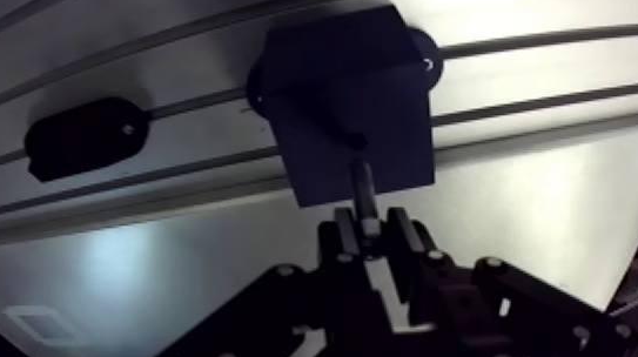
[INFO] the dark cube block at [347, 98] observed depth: 20 cm
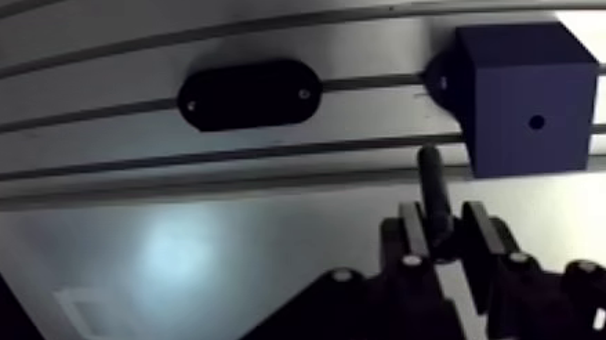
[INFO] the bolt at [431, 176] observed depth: 19 cm
